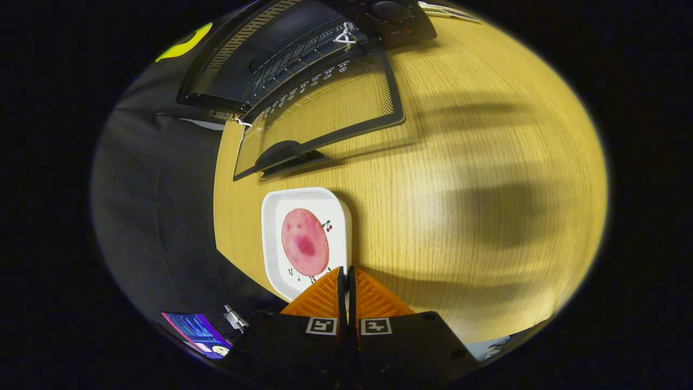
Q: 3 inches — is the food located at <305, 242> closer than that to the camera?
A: nope
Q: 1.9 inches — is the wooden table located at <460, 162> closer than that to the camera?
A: nope
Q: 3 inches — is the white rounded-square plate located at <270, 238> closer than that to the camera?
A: nope
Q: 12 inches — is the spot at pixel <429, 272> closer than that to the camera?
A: yep
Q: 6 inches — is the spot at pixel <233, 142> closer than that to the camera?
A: nope
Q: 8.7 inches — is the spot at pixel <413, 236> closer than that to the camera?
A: yep
